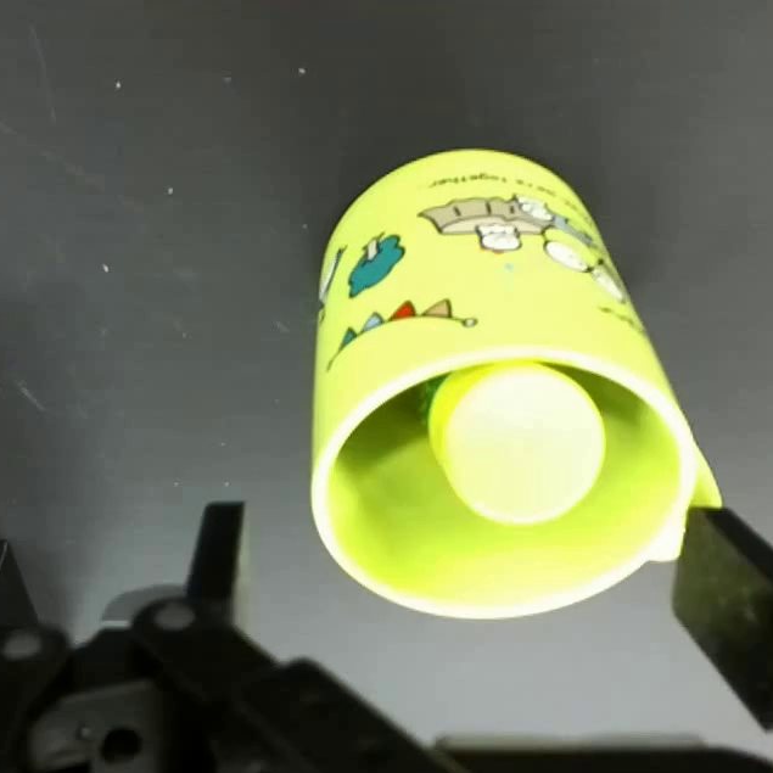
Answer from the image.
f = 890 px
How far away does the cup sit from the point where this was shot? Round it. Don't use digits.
seventeen centimetres

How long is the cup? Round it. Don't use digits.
thirteen centimetres

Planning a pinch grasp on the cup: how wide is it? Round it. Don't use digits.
eight centimetres

